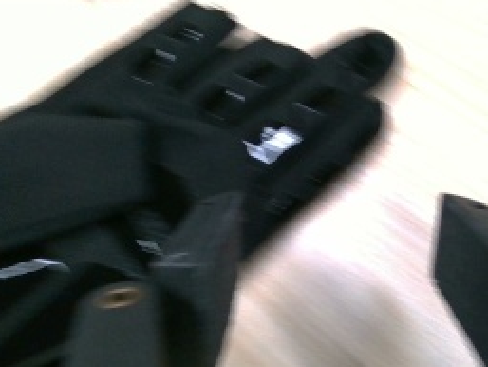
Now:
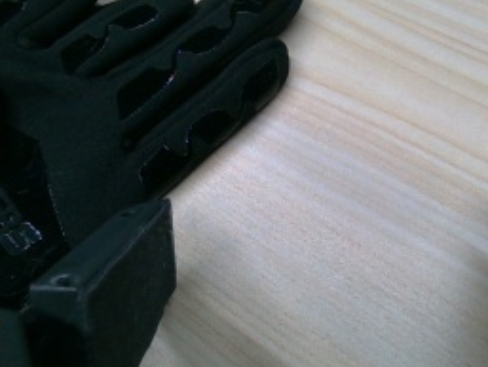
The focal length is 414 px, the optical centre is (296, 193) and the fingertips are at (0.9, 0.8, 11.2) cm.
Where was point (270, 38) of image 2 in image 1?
[370, 97]
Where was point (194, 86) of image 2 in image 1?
[309, 139]
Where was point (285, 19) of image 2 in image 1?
[384, 80]
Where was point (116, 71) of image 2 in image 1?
[246, 121]
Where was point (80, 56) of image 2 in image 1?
[215, 104]
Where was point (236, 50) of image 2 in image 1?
[343, 107]
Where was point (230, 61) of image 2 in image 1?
[338, 118]
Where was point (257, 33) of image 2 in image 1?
[361, 92]
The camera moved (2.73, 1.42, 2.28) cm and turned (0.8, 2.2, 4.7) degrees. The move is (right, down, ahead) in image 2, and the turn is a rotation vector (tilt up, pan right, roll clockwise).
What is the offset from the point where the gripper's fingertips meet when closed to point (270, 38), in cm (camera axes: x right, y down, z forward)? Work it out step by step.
Same point in image 1: (370, 97)
Lens distortion: small
Without the rotation = (370, 97) rotated by (-0.8, -2.2, -4.7) degrees = (346, 99)
Parallax in x = 346 - 270 = 76 px
Pixels from centre = 346 - 296 = 50 px
Depth = (focal length * move right - pixels from centre * move ahead) / parallax = (414 * 2.73 - 50 * 2.28) / 76 = (1130.22 - 114) / 76 = 1016.22 / 76 = 13.4 cm
Right of the camera = (x - centre x) * depth / focal length = (270 - 296) * 13.4 / 414 = -0.8 cm
Down from the camera = (y - centre y) * depth / focal length = (38 - 193) * 13.4 / 414 = -5.0 cm
From the fingertips = (right, down, depth) - fingertips = (-0.8, -5.0, 13.4) - (0.9, 0.8, 11.2) = (-1.7, -5.8, 2.2) cm
Between the fingers? no
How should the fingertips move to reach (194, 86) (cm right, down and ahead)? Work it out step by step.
Same point in image 1: (309, 139)
Lens distortion: small
Without the rotation = (309, 139) rotated by (-0.8, -2.2, -4.7) degrees = (289, 145)
Parallax in x = 289 - 194 = 95 px
Pixels from centre = 289 - 296 = -7 px
Depth = (focal length * move right - pixels from centre * move ahead) / parallax = (414 * 2.73 - (-7) * 2.28) / 95 = (1130.22 - (-15.96)) / 95 = 1146.18 / 95 = 12.1 cm
Right of the camera = (x - centre x) * depth / focal length = (194 - 296) * 12.1 / 414 = -3.0 cm
Down from the camera = (y - centre y) * depth / focal length = (86 - 193) * 12.1 / 414 = -3.1 cm
From the fingertips = (right, down, depth) - fingertips = (-3.0, -3.1, 12.1) - (0.9, 0.8, 11.2) = (-3.9, -3.9, 0.9) cm
Between the fingers? no
